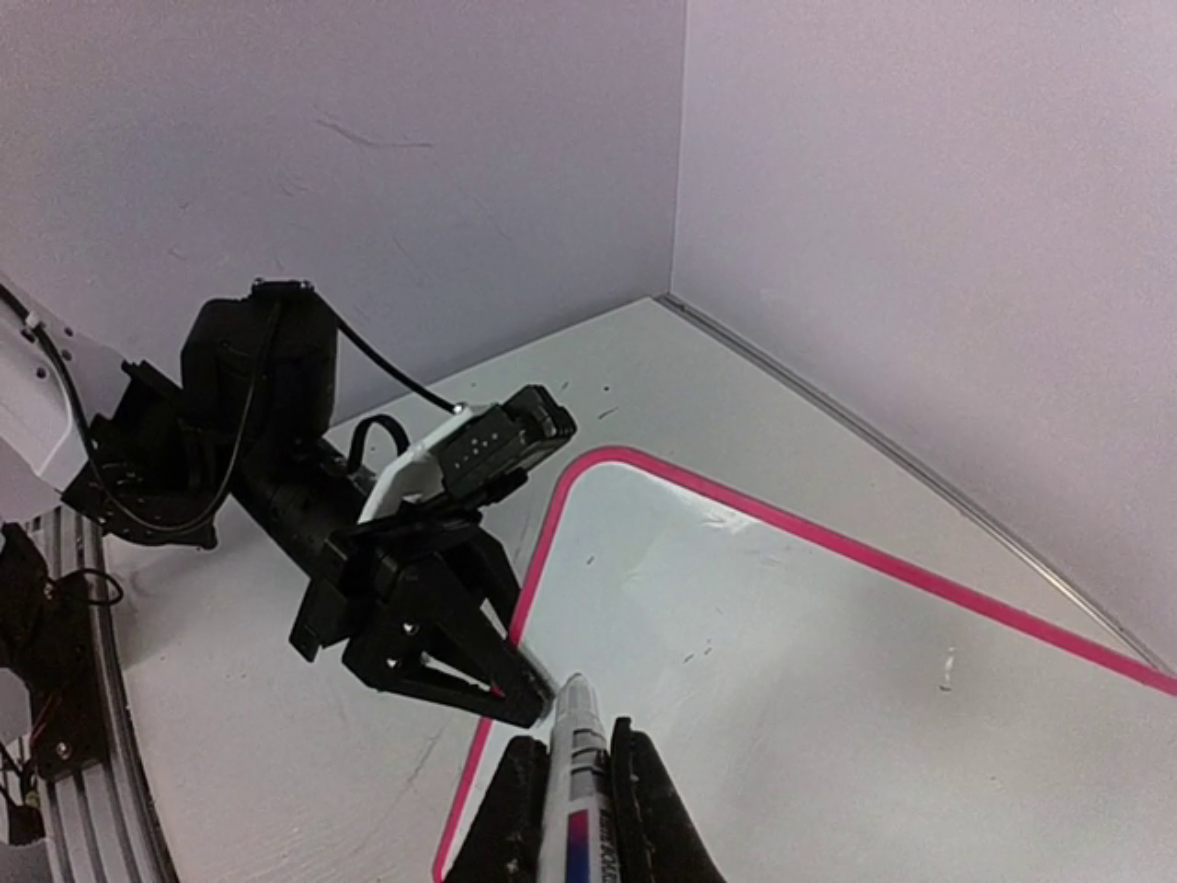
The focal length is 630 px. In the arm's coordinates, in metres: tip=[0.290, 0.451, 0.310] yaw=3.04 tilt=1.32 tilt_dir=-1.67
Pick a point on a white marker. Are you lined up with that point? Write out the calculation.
White marker: pixel (574, 795)
Spot straight below the gripper: (589, 759)
Error right in the picture ≈ -0.002 m
Error up in the picture ≈ -0.011 m
Picture right, in the arm's axes = (cos(yaw), sin(yaw)) = (cos(3.04), sin(3.04)) = (-0.995, 0.101)
Picture up, in the arm's axes = (-sin(yaw), cos(yaw)) = (-0.101, -0.995)
Move = error right · picture right + error up · picture up = -0.002 · (-0.995, 0.101) + (-0.011) · (-0.101, -0.995) = (0.003, 0.011) m
Target = tip + move = (0.290, 0.451) + (0.003, 0.011) = (0.293, 0.462) m
Distance to move = √(0.003² + 0.011²) = 0.011 m
Lined up (within 0.02 m)? 0.011 < 0.02, so yes
